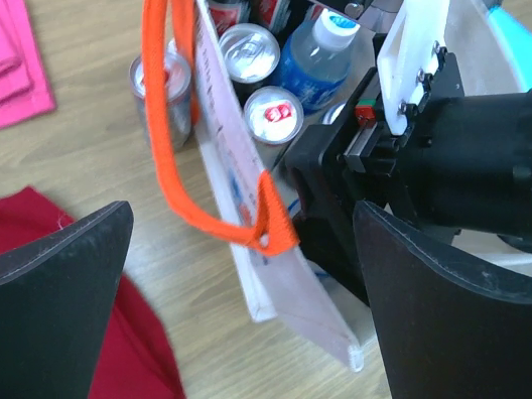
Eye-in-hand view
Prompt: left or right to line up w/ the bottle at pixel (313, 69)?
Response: right

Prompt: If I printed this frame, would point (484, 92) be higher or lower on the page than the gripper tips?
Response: higher

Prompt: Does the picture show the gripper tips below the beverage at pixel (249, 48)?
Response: yes

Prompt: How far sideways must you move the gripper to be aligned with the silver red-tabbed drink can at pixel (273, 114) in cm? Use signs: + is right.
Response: 2.0

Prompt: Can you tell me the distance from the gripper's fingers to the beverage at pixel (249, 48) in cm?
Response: 22.4

